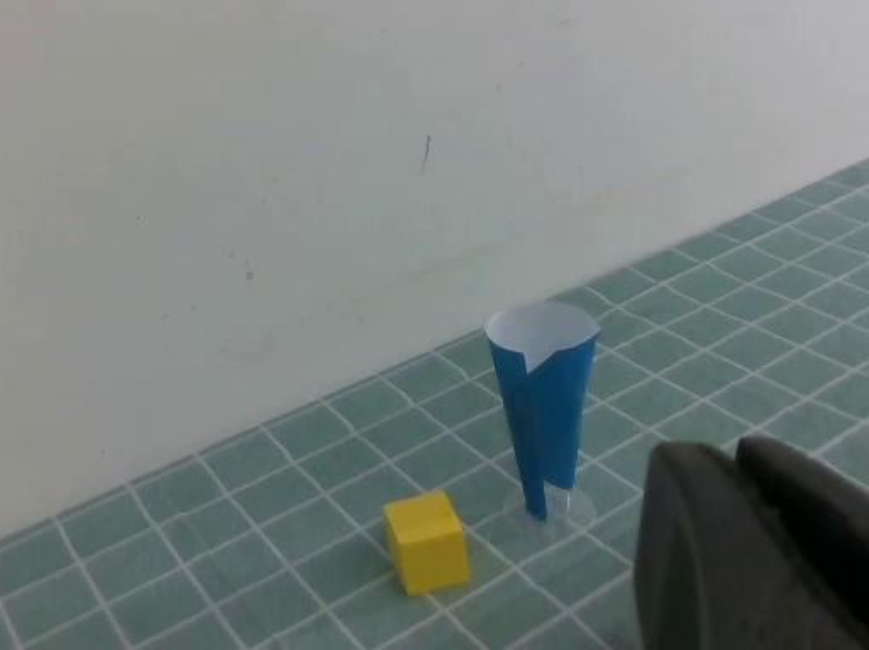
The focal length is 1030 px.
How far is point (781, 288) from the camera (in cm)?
84.2
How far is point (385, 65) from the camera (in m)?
0.703
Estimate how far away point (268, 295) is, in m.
0.718
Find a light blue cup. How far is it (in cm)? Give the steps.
Location: (539, 341)
Edge pixels: (537, 304), (574, 471)
Span in the image = sqrt((574 - 537)**2 + (471 - 304)**2) = 171 px
True span ~ 10.0 cm
Depth = focal length * true span / span in the image = 1030 * 10.0 / 171 = 60.2 cm
